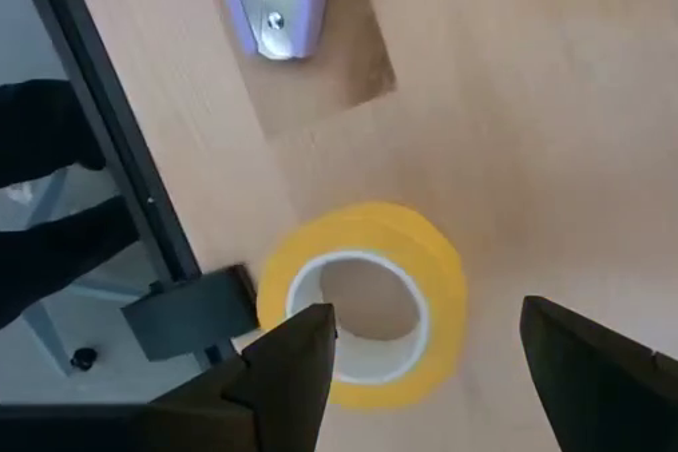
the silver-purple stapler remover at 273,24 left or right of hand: left
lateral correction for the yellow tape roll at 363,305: left
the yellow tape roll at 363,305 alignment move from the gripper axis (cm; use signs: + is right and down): -1.9, 2.1
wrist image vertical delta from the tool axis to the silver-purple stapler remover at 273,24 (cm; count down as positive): -7.0
